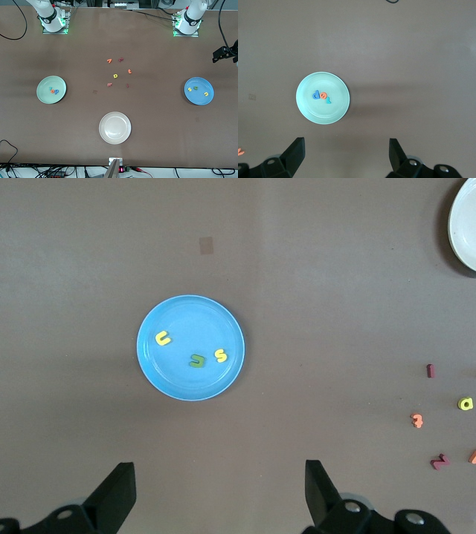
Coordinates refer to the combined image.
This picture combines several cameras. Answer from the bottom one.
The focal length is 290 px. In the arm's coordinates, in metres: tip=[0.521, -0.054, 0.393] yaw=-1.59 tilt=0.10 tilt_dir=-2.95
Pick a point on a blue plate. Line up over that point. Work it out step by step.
Blue plate: at (179, 386)
Going straight down, the gripper lands at: (230, 353)
Gap right in the picture ≈ -0.100 m
Gap up in the picture ≈ -0.063 m
Picture right, in the arm's axes = (cos(yaw), sin(yaw)) = (cos(-1.59), sin(-1.59)) = (-0.019, -1.000)
Picture up, in the arm's axes = (-sin(yaw), cos(yaw)) = (1.000, -0.019)
Move = gap right * picture right + gap up * picture up = -0.100 * (-0.019, -1.000) + (-0.063) * (1.000, -0.019) = (-0.061, 0.101) m
New position = tip + move = (0.521, -0.054) + (-0.061, 0.101) = (0.460, 0.047) m
Length of the move = sqrt((-0.061)^2 + 0.101^2) = 0.118 m
Lined up to begin with (within 0.02 m)? 0.118 >= 0.02, so no
